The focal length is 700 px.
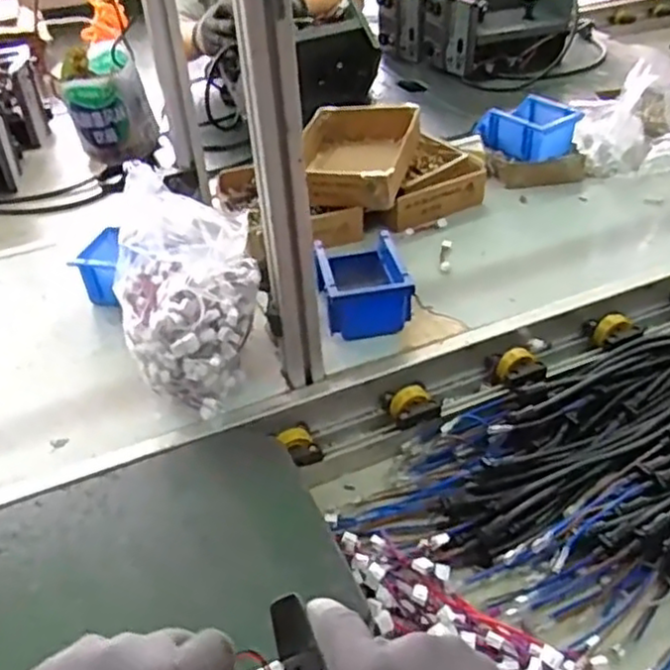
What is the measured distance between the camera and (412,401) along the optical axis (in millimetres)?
806

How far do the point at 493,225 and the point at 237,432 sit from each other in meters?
0.540

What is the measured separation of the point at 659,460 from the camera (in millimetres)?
729

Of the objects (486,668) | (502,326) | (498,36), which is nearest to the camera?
(486,668)

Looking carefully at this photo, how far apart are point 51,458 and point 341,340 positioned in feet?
1.147

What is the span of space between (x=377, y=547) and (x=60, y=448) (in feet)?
1.150

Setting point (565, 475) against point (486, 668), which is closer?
point (486, 668)

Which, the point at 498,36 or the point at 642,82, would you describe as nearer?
the point at 642,82

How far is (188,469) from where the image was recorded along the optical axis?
72.2 centimetres

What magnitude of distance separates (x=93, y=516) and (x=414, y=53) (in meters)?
1.349

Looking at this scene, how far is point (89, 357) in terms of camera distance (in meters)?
0.878

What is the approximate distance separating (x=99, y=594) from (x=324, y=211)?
615mm

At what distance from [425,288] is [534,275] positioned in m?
0.152

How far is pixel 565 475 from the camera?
2.423ft

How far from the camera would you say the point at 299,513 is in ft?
2.198

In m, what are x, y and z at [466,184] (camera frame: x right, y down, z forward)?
(0.200, -0.229, 1.073)

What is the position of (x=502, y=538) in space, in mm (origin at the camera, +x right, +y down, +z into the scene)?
(166, 202, 697)

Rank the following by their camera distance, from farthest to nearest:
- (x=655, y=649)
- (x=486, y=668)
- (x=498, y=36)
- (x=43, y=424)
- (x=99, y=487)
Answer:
1. (x=498, y=36)
2. (x=43, y=424)
3. (x=99, y=487)
4. (x=655, y=649)
5. (x=486, y=668)

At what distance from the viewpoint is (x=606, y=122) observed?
3.844 ft

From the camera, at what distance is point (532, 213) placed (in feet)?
3.629

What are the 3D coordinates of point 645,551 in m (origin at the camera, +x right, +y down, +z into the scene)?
(0.288, 0.201, 0.653)

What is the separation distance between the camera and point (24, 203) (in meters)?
1.248

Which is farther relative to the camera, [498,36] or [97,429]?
[498,36]
